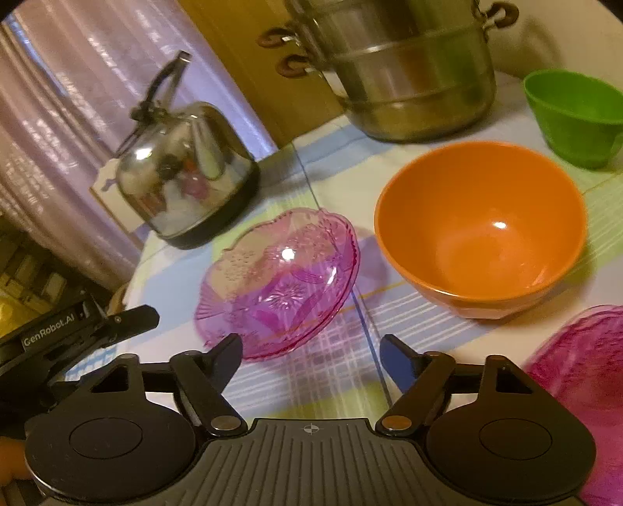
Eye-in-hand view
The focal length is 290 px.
What distance separates the point at <94, 364> from the camera (cm)?
=> I'd say 94.3 cm.
the depth at the point at <373, 287> (cm)?
=> 25.8 cm or so.
Could you estimate how far the point at <474, 181> is from the camera (cm)?
=> 20.5 cm or so.
how far apart the point at <376, 252> and the point at <94, 364>
Measure in cm.
=> That's roughly 126.0 cm.
Which is further off, the point at <376, 252> or the point at <513, 97>?
=> I think the point at <513, 97>.
What's the straight distance from the point at <474, 181> over to the point at <422, 243> (cm)?
=> Roughly 7.1 cm.
What's the length of the vector from the point at <513, 97> to the point at <373, 287> (cm)?
=> Roughly 41.0 cm.
Which is the far one, the point at <354, 216> or the point at <422, 243>?
=> Looks like the point at <354, 216>.
